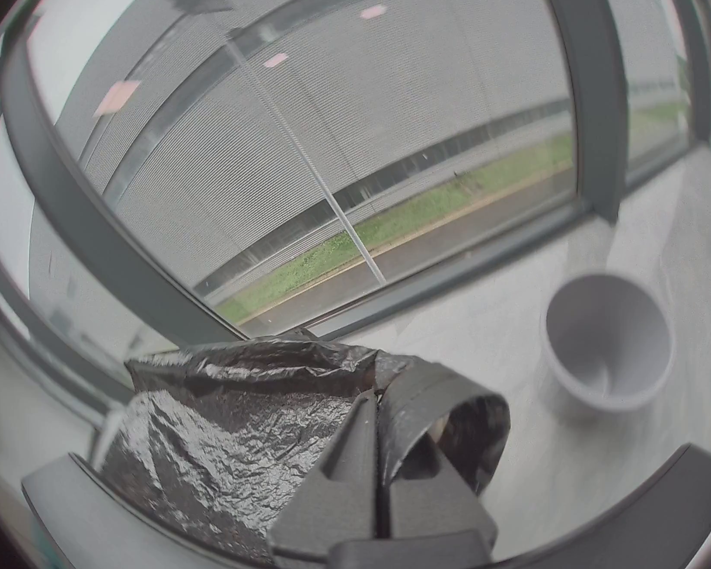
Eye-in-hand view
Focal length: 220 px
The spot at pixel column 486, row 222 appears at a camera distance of 61.5 cm.
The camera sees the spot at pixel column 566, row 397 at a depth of 32.6 cm.
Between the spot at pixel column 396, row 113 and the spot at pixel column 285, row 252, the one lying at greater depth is the spot at pixel column 285, row 252.
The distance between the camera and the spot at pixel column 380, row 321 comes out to 71.5 cm.
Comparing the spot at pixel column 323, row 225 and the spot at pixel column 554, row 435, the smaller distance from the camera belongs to the spot at pixel column 554, row 435.
